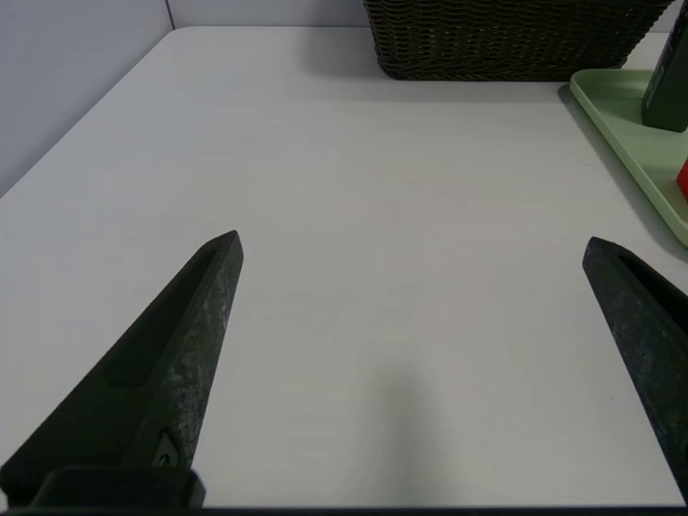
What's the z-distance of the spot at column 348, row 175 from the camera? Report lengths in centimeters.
32.5

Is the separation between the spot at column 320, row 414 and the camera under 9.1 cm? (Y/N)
N

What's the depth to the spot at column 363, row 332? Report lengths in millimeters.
224

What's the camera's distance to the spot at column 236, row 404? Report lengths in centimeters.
20.0

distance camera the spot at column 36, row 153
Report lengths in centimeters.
36.4

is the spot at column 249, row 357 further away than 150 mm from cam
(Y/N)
Y

